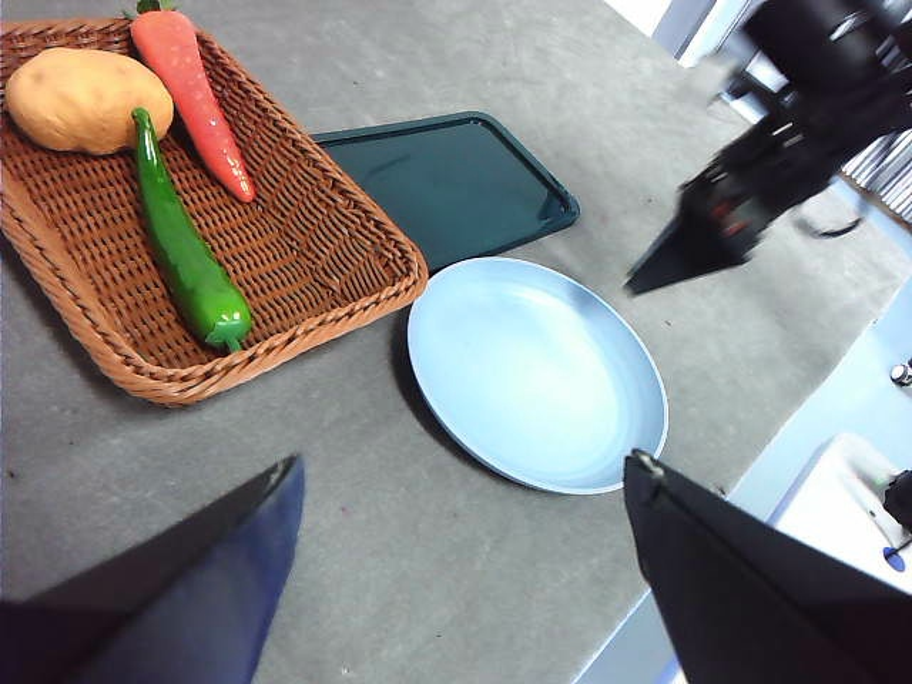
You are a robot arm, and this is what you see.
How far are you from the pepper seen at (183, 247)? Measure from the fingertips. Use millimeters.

307 millimeters

